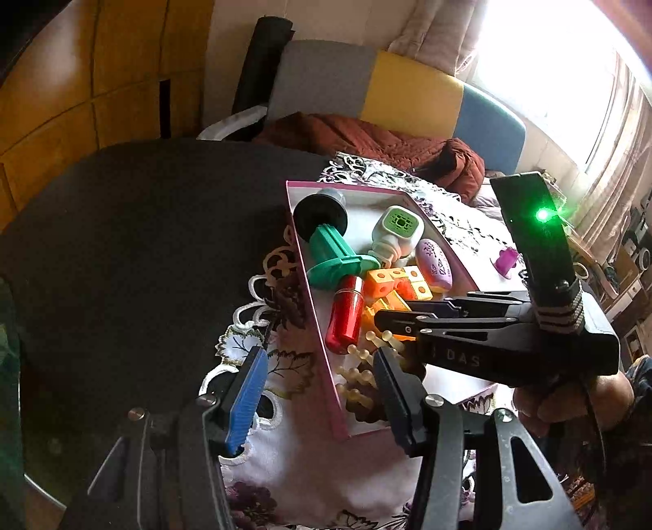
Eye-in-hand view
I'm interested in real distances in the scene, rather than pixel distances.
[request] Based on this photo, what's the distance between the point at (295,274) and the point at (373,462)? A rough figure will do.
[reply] ~18 cm
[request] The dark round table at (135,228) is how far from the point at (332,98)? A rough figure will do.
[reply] ~89 cm
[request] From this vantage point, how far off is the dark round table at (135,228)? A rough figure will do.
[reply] ~25 cm
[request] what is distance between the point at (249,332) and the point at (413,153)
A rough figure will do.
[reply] ~74 cm
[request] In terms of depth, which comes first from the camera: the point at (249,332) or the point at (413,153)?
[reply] The point at (249,332)
